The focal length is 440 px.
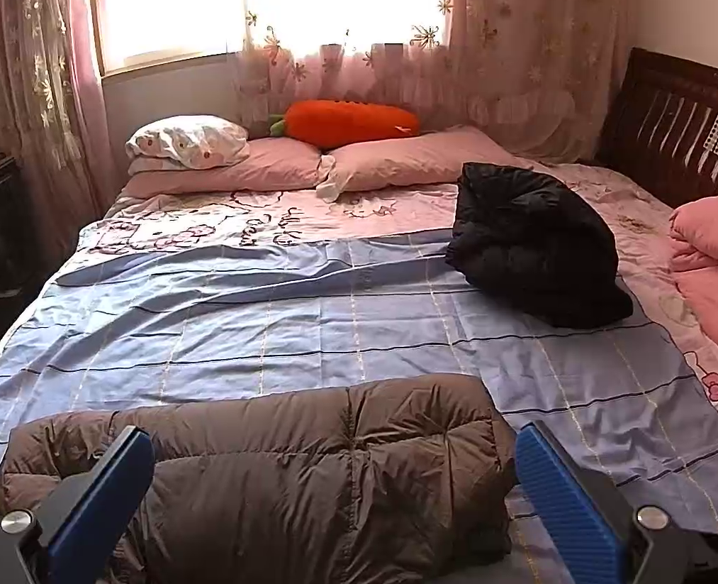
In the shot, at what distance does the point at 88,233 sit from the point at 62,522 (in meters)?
1.34

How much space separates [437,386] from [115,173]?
1705 mm

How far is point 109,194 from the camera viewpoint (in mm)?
1637

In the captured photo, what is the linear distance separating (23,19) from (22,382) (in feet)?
4.92

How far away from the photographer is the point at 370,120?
1.51 m

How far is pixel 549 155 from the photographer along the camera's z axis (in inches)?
66.50

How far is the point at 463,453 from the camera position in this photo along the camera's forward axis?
410 mm

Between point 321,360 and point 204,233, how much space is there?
1.922 ft

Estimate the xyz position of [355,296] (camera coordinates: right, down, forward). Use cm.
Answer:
(-0.7, 0.8, 84.9)

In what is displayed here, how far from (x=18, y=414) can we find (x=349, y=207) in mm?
974

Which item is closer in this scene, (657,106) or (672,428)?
(672,428)

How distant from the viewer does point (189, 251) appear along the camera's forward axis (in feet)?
3.23

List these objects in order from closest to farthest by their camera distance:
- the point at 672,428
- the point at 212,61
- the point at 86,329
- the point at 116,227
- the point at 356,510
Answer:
the point at 356,510 → the point at 672,428 → the point at 86,329 → the point at 116,227 → the point at 212,61

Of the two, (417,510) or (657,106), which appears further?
(657,106)

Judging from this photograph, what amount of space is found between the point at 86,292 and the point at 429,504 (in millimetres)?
884

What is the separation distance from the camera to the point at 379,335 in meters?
0.74

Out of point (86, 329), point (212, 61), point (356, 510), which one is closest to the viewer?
point (356, 510)

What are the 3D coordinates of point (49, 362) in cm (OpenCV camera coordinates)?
(-55.8, 12.6, 63.9)

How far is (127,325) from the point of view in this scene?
74.7cm

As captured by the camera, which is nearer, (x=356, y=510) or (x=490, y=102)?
(x=356, y=510)

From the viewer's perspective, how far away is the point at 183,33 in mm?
1450

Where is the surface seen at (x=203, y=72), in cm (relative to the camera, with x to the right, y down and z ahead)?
(-60.1, -87.3, 148.9)

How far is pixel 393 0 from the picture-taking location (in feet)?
4.48
